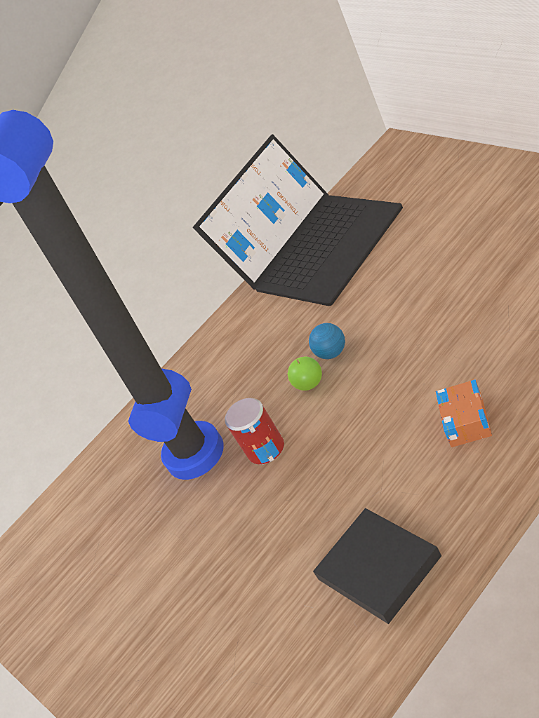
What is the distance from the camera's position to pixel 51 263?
61.35 inches

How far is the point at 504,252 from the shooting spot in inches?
77.84

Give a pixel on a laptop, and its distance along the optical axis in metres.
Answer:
(292,228), 2.256 metres

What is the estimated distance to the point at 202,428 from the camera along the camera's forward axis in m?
1.922

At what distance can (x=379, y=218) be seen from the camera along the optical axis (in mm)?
2185

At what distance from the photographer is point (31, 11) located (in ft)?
17.855

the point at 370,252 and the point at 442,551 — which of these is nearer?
the point at 442,551

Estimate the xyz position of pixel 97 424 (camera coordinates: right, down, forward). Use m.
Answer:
(-0.589, 0.224, 3.464)

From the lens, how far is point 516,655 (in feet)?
7.634

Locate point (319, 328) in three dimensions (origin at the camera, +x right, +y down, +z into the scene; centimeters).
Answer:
(9.6, -5.8, 193.0)

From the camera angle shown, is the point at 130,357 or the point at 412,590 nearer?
the point at 412,590

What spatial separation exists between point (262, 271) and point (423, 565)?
869 mm

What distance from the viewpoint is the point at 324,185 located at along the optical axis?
12.795 ft

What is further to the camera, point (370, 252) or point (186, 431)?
point (370, 252)

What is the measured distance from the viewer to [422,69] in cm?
219.4

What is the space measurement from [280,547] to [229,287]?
82.04 inches

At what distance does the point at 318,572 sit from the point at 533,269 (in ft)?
2.391

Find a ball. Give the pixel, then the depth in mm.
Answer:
(326, 341), 1916 mm

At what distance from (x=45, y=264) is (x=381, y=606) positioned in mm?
3103
